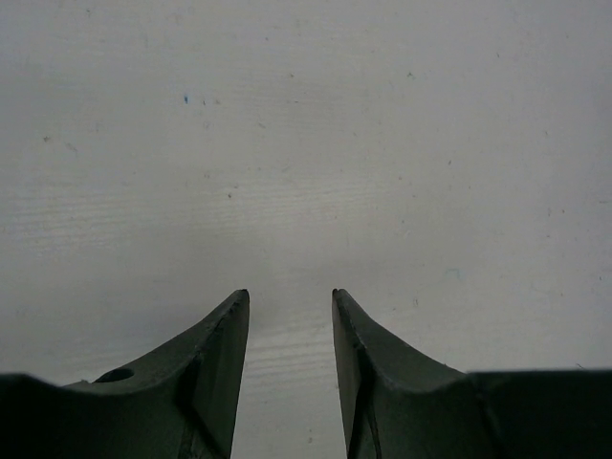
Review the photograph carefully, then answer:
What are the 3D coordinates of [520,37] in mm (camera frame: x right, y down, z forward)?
(172, -161, 304)

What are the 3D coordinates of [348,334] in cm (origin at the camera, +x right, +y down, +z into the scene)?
(0.9, 2.6, 9.6)

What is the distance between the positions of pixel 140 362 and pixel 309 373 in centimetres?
17.1

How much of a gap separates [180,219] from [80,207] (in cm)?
5.2

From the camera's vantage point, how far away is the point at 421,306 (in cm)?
26.1

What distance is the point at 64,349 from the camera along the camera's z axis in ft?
0.642

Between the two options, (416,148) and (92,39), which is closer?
(92,39)

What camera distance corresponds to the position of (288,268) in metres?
0.234

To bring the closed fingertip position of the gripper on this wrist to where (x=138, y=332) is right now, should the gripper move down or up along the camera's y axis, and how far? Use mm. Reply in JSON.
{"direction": "down", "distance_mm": 31}

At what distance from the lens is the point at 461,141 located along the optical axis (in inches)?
11.02

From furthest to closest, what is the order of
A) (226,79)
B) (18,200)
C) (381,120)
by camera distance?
(381,120) → (226,79) → (18,200)

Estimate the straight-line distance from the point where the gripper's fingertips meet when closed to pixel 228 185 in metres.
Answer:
0.104

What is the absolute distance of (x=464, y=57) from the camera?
0.937 feet

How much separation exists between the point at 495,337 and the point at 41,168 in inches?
12.43

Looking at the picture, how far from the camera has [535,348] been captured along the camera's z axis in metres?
0.289

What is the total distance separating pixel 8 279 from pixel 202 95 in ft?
0.475

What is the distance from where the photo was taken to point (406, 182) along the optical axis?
0.865 ft

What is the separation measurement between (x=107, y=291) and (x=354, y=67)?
0.691 feet

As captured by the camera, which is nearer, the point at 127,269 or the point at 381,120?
the point at 127,269

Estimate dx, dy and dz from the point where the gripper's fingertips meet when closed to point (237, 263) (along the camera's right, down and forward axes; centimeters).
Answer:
(-3.7, -0.6, 7.7)

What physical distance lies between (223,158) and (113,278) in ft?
0.305

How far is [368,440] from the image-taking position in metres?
0.068

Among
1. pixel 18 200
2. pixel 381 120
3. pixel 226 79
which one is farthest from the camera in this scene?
pixel 381 120

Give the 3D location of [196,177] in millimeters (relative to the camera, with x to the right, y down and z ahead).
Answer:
(-69, -33, 221)

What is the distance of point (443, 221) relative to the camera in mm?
271

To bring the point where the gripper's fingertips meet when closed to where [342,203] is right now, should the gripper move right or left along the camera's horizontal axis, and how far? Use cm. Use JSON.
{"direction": "right", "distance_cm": 2.8}
